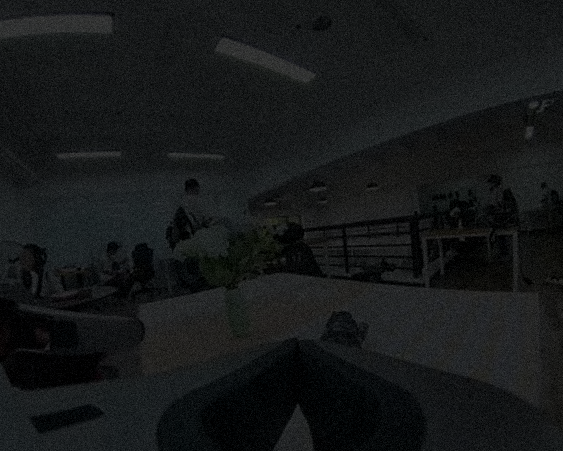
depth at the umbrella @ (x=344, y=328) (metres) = 0.4
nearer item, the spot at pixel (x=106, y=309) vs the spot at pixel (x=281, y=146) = spot at pixel (x=106, y=309)
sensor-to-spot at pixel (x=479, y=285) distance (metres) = 2.3
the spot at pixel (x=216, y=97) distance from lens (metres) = 4.2
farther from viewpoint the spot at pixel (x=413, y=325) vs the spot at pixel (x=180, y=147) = spot at pixel (x=180, y=147)
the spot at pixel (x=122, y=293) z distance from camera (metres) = 4.0
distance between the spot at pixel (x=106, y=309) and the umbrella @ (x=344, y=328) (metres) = 5.1
